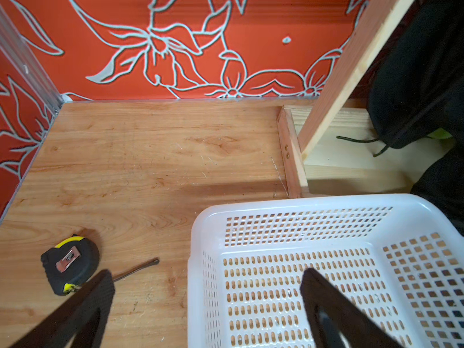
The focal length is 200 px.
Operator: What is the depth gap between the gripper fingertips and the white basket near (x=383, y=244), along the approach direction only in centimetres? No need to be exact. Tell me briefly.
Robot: Something like 17 centimeters.
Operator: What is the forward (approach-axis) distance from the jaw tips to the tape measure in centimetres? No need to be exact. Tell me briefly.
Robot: Looks like 14 centimeters.
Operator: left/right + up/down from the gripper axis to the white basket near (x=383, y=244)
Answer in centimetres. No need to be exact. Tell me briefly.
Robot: It's 29 centimeters right and 16 centimeters down.
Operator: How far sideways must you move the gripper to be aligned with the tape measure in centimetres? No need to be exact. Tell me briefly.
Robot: Should be 21 centimeters left.
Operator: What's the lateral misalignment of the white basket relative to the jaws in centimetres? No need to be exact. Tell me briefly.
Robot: About 29 centimeters right.
